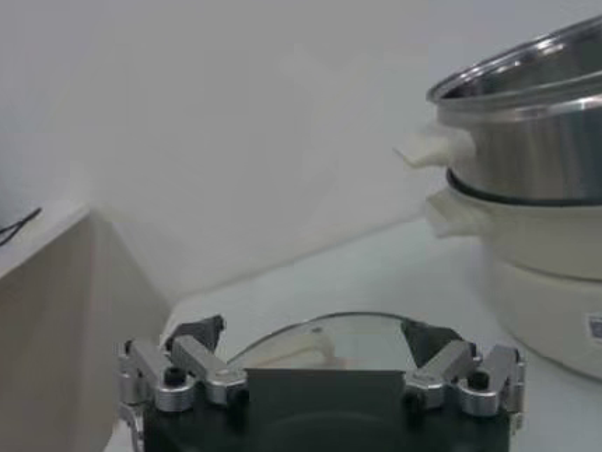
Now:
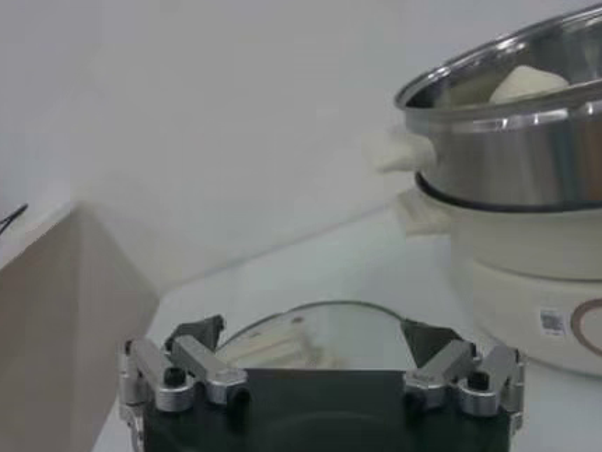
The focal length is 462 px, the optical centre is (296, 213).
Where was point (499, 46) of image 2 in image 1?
[537, 46]
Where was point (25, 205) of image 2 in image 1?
[39, 208]
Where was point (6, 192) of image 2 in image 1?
[19, 194]
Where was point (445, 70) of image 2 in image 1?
[479, 70]
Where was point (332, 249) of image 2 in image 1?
[352, 259]
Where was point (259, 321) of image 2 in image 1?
[276, 331]
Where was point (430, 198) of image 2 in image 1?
[466, 196]
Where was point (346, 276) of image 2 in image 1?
[367, 286]
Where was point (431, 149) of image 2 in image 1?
[469, 140]
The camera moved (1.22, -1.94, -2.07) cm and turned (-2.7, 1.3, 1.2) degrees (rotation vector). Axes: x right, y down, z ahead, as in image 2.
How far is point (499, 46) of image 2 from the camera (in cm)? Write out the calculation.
In image 1: (537, 46)
Lens distortion: small
Without the rotation = (537, 46) rotated by (2.7, -1.3, -1.2) degrees = (524, 18)
Shift in y = 18 − 46 = -28 px
Pixels from centre = 18 − 213 = -195 px
Depth = (focal length × move down − pixels from centre × move ahead) ÷ shift = (462 × (-1.94) − (-195) × (-2.07)) ÷ (-28) = (-896.28 − 403.65) ÷ (-28) = -1299.93 ÷ (-28) = 46.4 cm
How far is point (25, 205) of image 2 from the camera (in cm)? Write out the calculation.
In image 1: (39, 208)
Lens distortion: small
Without the rotation = (39, 208) rotated by (2.7, -1.3, -1.2) degrees = (24, 192)
Shift in y = 192 − 205 = -13 px
Pixels from centre = 192 − 213 = -21 px
Depth = (focal length × move down − pixels from centre × move ahead) ÷ shift = (462 × (-1.94) − (-21) × (-2.07)) ÷ (-13) = (-896.28 − 43.47) ÷ (-13) = -939.75 ÷ (-13) = 72.3 cm
